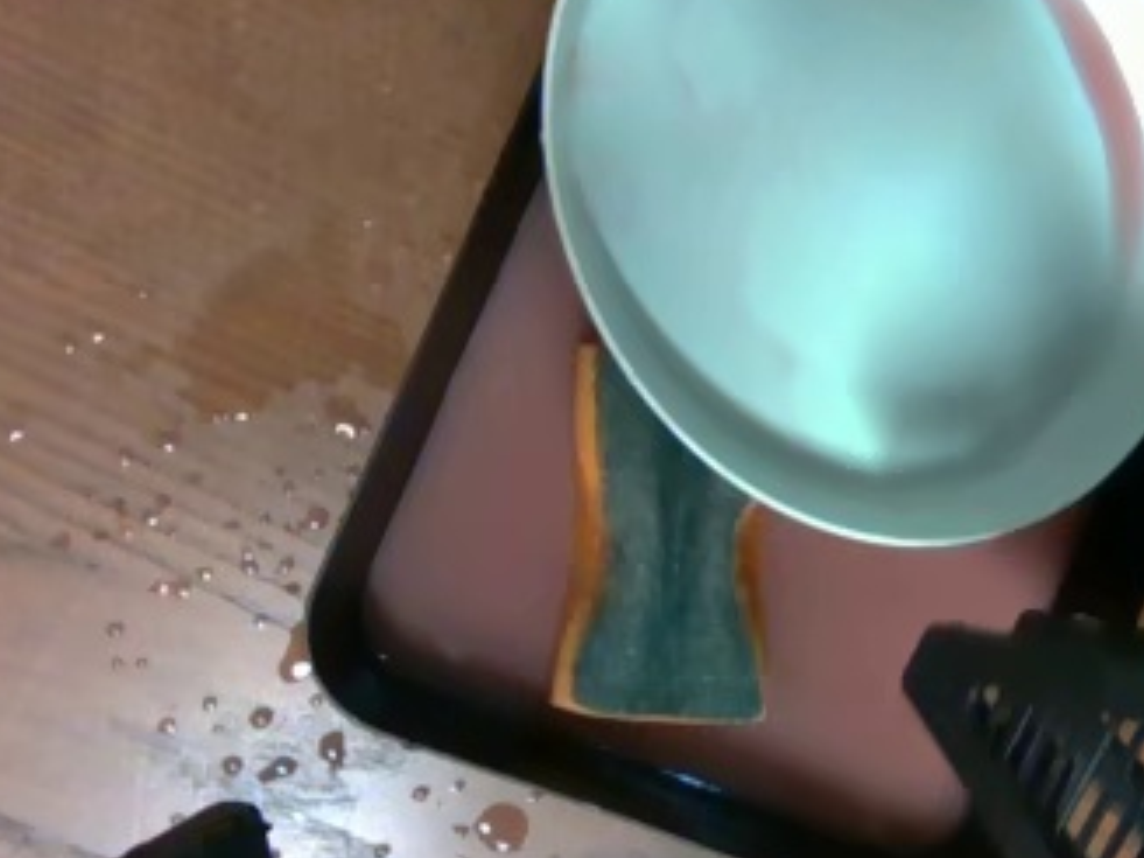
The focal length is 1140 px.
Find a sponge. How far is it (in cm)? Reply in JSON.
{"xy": [659, 646], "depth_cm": 27.7}
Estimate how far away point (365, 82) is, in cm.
28.5
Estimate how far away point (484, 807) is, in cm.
29.9
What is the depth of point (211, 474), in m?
0.283
